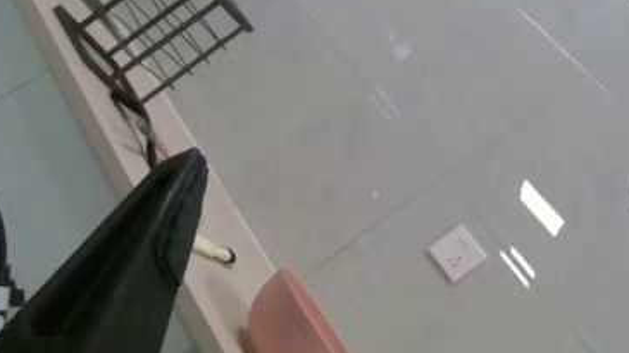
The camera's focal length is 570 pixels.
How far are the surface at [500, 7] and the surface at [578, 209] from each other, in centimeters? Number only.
54.0

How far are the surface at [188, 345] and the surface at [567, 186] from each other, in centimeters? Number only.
85.4

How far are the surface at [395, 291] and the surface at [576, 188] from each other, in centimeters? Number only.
42.4

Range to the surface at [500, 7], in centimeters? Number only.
131.0

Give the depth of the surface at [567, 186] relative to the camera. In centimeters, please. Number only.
108.9

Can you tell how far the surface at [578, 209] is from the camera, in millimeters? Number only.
1066

